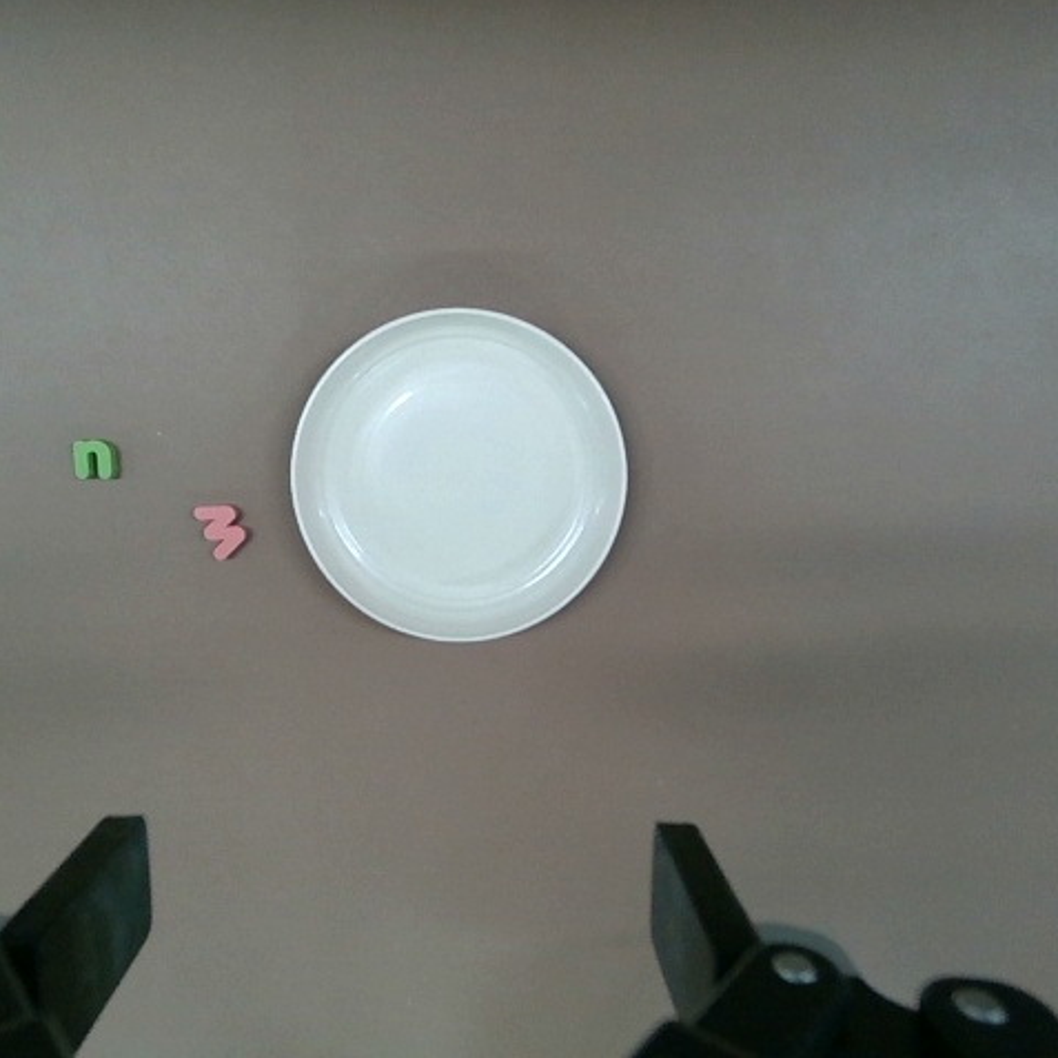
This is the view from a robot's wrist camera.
Wider than 330 millimetres? I mean the plate at column 455, row 453.
Nope.
From this vantage point, how far off is the plate at column 455, row 453? In millimetres, please. Answer in a sentence.
The depth of the plate at column 455, row 453 is 524 millimetres.
